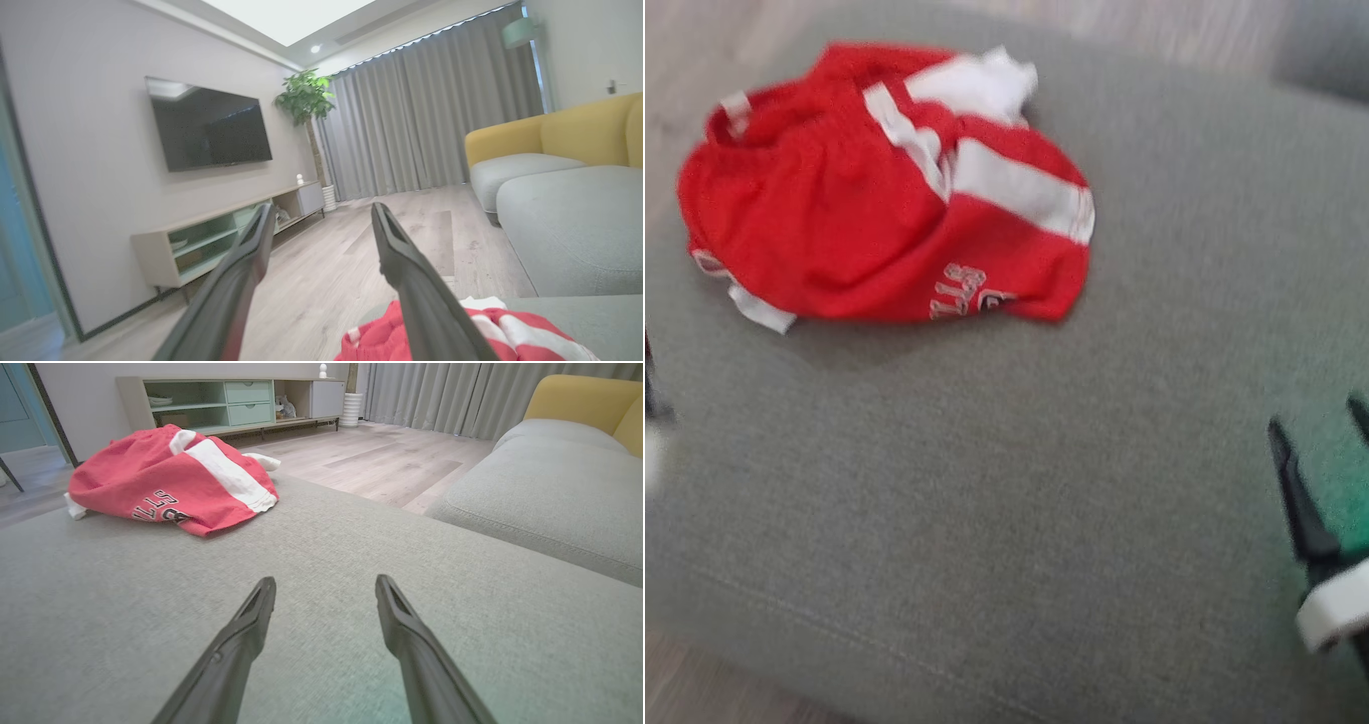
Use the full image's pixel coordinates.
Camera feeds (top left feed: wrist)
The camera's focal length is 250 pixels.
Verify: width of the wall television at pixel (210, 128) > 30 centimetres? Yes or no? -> yes
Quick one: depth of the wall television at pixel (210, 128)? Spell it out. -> two hundred nineteen centimetres
